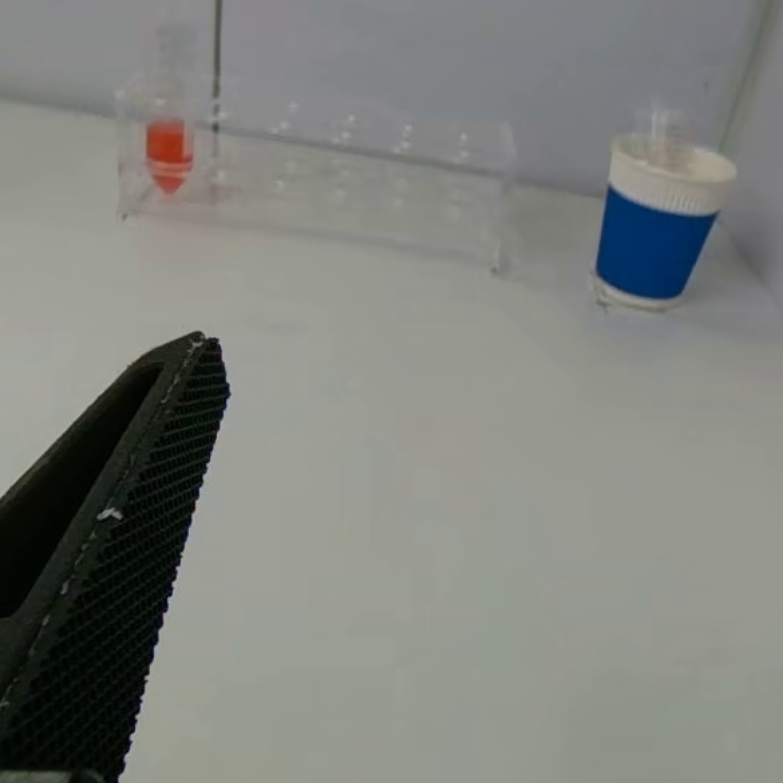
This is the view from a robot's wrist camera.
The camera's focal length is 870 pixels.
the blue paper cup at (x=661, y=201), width 6.2 cm
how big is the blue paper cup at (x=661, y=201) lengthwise 8.9 cm
